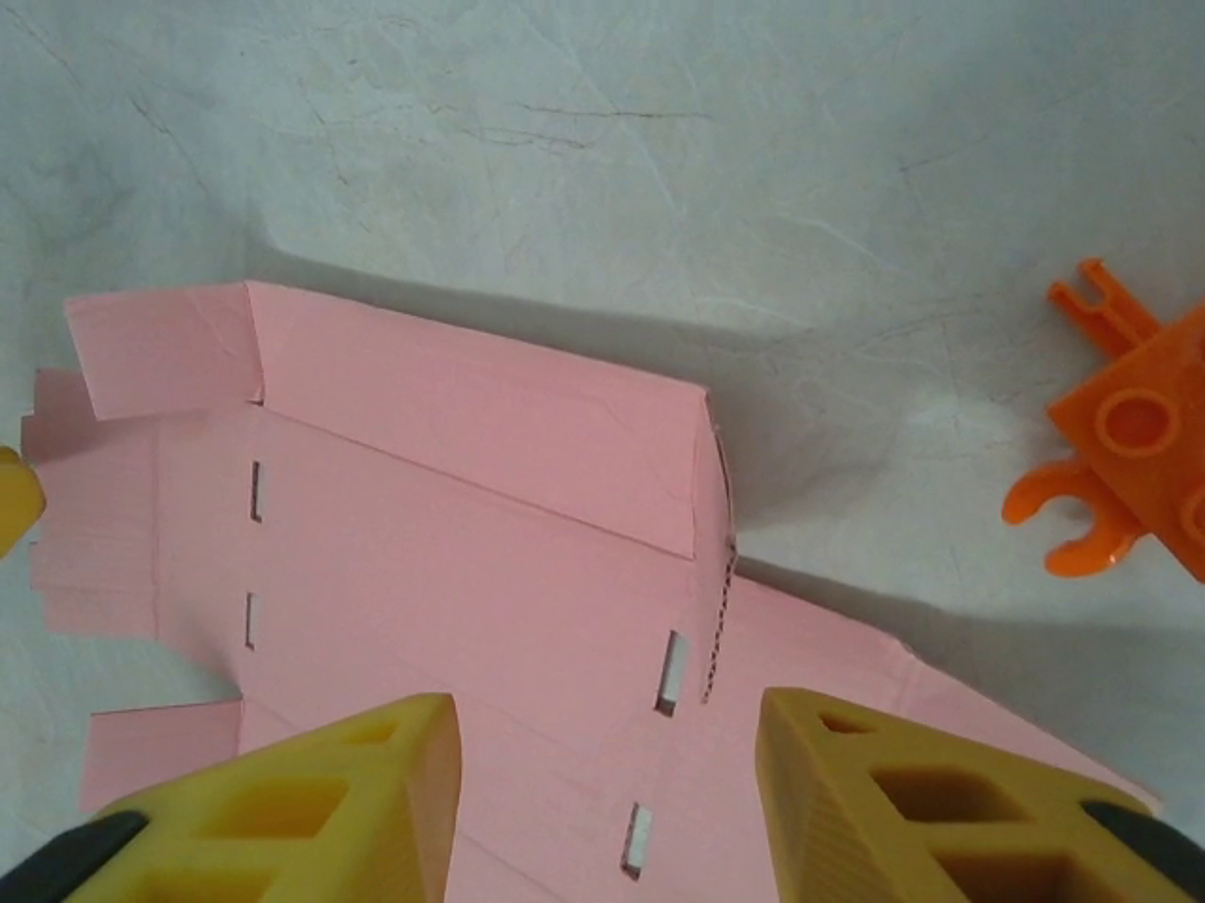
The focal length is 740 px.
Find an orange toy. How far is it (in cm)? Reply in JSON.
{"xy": [1132, 422], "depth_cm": 10.3}
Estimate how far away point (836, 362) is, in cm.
14.1
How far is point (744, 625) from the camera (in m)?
0.154
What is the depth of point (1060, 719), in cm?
12.8
